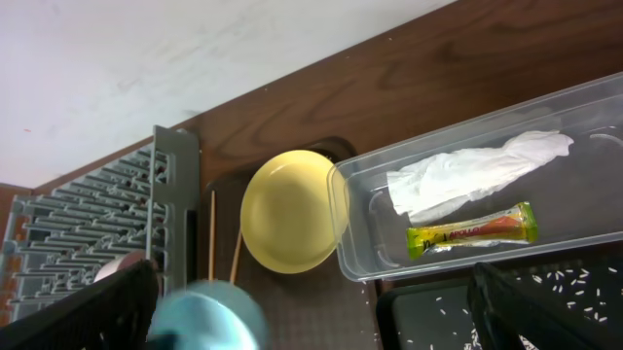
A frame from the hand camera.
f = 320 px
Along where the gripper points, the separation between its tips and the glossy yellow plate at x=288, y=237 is 33 centimeters.
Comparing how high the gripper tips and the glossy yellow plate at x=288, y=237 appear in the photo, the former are lower.
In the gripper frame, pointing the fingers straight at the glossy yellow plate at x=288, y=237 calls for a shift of 3 centimeters left and 22 centimeters down.
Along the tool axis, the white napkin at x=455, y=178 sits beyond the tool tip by 26 centimeters.
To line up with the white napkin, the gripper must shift right.
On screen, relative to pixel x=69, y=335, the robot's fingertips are higher.
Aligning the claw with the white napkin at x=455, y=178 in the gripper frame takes 17 centimeters right and 9 centimeters down.
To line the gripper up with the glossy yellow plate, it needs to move 3 centimeters left.
